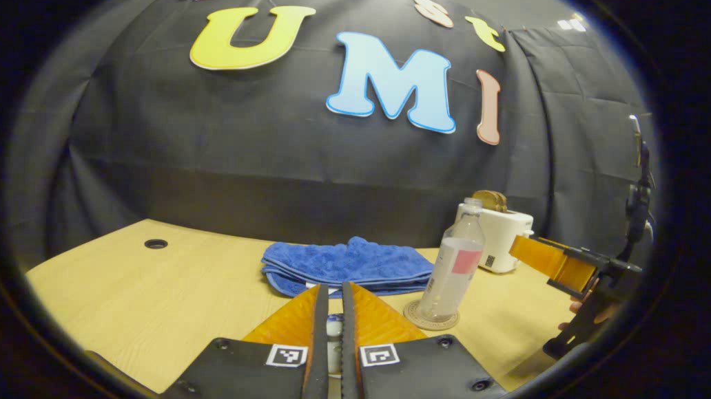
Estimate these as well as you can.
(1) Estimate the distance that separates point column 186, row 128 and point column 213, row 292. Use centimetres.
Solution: 42.4 centimetres
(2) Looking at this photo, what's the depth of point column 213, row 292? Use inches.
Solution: The camera is 9.8 inches from point column 213, row 292.
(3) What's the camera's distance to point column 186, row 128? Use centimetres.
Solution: Around 38.4 centimetres.
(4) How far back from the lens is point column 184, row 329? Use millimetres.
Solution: Point column 184, row 329 sits about 151 millimetres away.
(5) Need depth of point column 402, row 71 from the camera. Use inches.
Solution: Close to 20.0 inches.
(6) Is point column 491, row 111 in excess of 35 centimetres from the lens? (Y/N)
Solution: Y
